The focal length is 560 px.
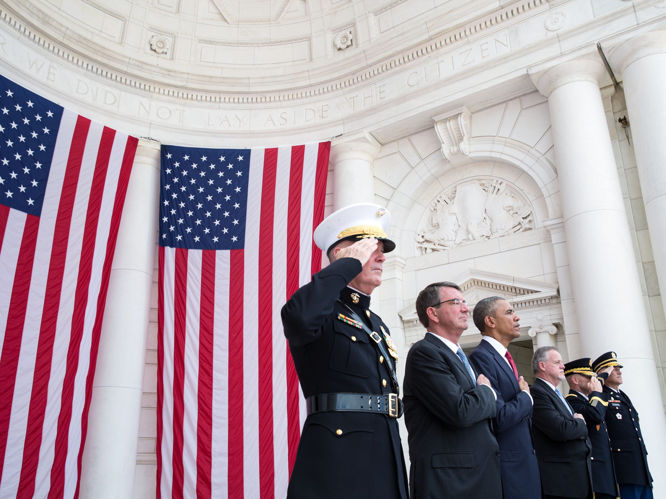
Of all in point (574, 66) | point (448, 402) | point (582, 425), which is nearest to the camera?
point (448, 402)

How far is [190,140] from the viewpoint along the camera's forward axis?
998cm

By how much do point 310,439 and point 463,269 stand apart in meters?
6.20

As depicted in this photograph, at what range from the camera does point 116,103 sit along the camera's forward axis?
31.6 ft

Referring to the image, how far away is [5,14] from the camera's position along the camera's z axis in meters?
8.37

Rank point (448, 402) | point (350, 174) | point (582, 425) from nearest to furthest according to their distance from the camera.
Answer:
point (448, 402), point (582, 425), point (350, 174)

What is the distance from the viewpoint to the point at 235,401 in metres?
8.08

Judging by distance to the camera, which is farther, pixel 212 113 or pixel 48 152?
pixel 212 113

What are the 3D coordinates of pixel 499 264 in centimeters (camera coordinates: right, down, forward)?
(232, 22, 784)

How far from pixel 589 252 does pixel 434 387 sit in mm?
4645

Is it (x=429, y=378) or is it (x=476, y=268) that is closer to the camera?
(x=429, y=378)

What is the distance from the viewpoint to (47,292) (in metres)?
7.66

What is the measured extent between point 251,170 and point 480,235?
153 inches

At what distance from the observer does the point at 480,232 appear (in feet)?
26.9

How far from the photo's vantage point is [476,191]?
851 cm

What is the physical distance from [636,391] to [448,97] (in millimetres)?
4811

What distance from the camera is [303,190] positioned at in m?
9.18

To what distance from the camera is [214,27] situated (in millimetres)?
10752

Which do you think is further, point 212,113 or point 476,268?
point 212,113

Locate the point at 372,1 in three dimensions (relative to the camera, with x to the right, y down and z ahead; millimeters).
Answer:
(699, -4429, 10023)

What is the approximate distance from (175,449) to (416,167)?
220 inches

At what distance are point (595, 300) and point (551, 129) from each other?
270 centimetres

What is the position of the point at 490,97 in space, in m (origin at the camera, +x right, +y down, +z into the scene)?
(2.34, -2.26, 8.36)
